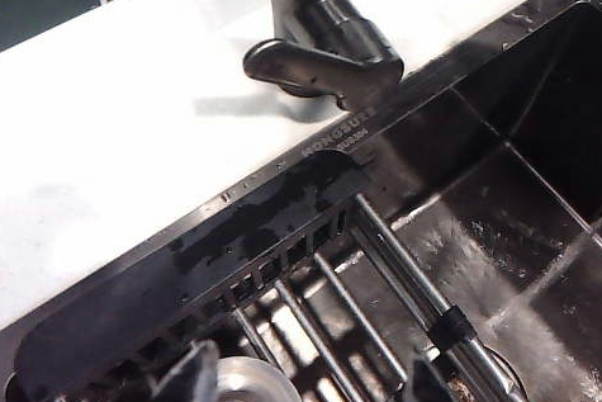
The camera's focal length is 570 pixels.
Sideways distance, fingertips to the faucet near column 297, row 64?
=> left: 23 mm
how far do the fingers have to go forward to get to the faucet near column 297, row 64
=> 170 mm
